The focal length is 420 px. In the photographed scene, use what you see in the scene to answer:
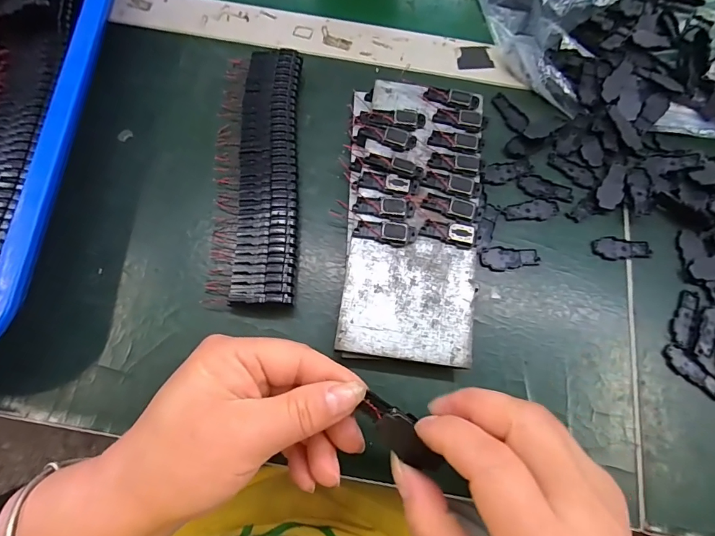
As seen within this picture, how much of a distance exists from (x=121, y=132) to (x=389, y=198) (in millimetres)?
199

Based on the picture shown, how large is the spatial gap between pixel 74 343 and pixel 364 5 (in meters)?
0.352

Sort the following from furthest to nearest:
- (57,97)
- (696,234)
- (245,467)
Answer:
(696,234), (57,97), (245,467)

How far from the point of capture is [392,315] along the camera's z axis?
0.249m

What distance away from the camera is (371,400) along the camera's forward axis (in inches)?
7.86

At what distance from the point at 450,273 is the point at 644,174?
166mm

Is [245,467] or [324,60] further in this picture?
[324,60]

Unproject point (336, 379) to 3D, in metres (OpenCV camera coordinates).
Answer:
(-0.010, 0.053, 0.197)

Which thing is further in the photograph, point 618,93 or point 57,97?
point 618,93

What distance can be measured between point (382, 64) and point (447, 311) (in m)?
0.209

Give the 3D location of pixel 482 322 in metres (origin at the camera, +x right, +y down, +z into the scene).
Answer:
(0.080, 0.035, 0.266)

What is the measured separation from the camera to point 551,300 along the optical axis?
0.896ft

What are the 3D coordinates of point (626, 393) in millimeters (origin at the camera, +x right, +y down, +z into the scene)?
(163, 77, 253)

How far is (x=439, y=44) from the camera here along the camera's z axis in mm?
341

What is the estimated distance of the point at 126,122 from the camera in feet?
0.995

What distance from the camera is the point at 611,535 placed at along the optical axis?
0.473ft

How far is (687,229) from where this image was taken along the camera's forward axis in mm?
293

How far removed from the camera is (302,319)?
10.39 inches

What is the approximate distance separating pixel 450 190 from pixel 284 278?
122 mm

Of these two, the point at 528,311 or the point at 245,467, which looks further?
the point at 528,311

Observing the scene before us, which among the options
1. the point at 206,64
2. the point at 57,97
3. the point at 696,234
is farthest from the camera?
the point at 206,64

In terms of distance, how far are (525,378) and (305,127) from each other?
229 millimetres

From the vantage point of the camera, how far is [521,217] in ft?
0.955
